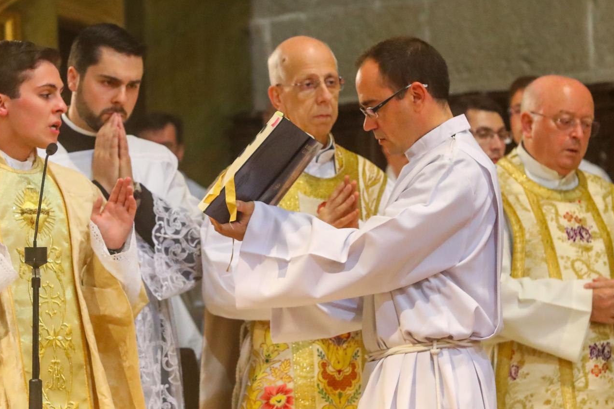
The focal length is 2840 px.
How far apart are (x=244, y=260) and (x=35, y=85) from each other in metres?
0.83

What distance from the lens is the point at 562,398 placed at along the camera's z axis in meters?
9.75

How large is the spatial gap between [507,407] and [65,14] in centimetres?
725

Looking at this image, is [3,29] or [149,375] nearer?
[149,375]

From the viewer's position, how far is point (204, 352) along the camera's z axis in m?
9.50

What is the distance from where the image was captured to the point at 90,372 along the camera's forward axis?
813 cm

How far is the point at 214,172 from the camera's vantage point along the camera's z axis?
1747 centimetres

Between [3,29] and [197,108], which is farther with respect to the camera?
[197,108]

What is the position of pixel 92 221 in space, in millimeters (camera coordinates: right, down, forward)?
(-623, 51, 8256)

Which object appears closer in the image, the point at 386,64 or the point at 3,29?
the point at 386,64

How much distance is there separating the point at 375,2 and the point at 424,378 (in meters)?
9.60

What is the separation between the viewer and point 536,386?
384 inches

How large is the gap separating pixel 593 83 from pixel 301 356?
625 centimetres

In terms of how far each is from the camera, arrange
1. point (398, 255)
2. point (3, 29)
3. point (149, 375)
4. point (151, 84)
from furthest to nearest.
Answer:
point (151, 84), point (3, 29), point (149, 375), point (398, 255)

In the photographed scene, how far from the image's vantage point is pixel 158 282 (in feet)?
30.5

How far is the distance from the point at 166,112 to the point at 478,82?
6.17 ft

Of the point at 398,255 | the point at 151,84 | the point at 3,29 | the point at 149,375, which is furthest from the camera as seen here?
the point at 151,84

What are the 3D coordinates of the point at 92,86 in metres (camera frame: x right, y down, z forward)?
(-0.72, -0.40, 9.56)

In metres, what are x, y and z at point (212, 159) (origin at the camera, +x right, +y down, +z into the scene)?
(-0.58, -0.28, 17.38)

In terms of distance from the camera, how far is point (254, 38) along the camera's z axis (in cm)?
1793

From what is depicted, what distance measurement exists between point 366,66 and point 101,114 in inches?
70.8

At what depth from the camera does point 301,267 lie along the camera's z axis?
24.8 feet

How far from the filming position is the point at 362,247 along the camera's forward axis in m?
7.50
